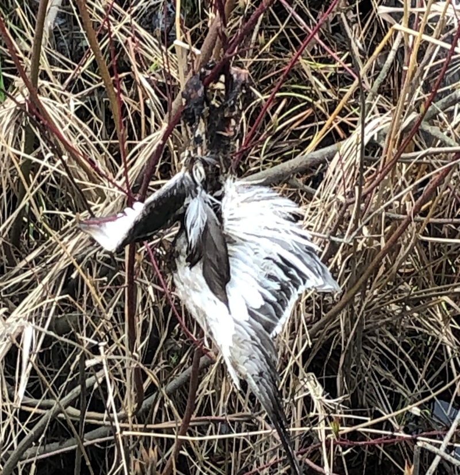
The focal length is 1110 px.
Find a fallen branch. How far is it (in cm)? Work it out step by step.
Location: (98, 432)
Edge pixels: (2, 473), (210, 364)
Apparent size = sqrt((210 - 2)^2 + (473 - 364)^2) = 235 px
Actual size: about 26.0 cm
Depth = focal length * actual size / apparent size = 1110 * 26.0 / 235 = 122.8 cm
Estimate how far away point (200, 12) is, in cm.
140.3
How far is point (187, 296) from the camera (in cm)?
81.3
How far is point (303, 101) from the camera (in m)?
1.41
